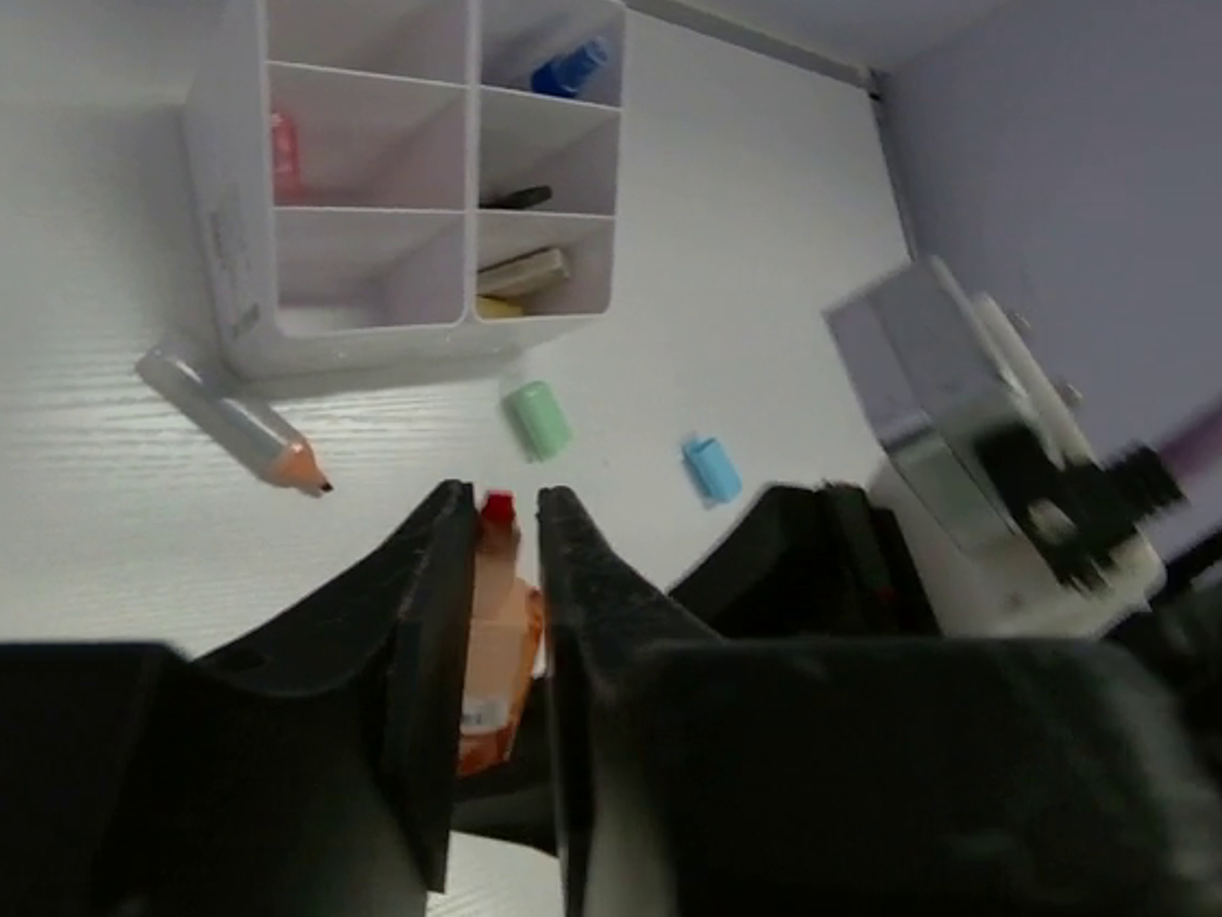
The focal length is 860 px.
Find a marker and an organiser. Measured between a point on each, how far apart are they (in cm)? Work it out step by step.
Marker: at (177, 371), depth ≈ 38.2 cm
Organiser: at (395, 55), depth ≈ 40.3 cm
Gap across the image ≈ 17.8 cm
Depth gap = 40.3 − 38.2 = 2.1 cm
Straight-line distance = √(gap across the image² + depth gap²) = √(17.8² + 2.1²) = 17.9 cm
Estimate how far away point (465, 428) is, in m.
0.470
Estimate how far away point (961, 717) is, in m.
0.033
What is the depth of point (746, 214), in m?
0.671
